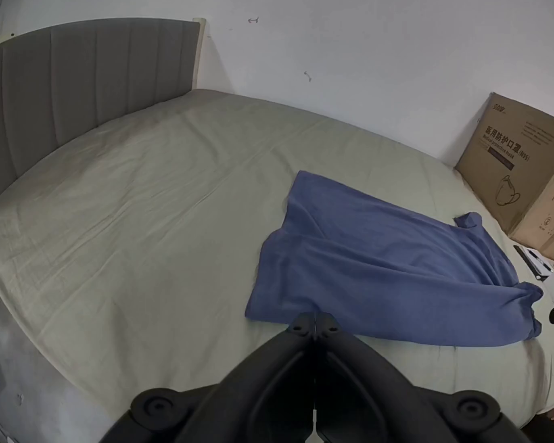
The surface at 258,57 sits 93.4 cm from the camera.
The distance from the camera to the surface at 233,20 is 83.2 cm.
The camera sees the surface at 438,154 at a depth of 98.9 cm.
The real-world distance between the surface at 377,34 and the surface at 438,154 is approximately 70.9 cm.
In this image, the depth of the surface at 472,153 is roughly 84.1 cm.
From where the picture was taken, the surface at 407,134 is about 98.5 cm away.
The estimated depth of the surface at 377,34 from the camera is 73.1 cm.
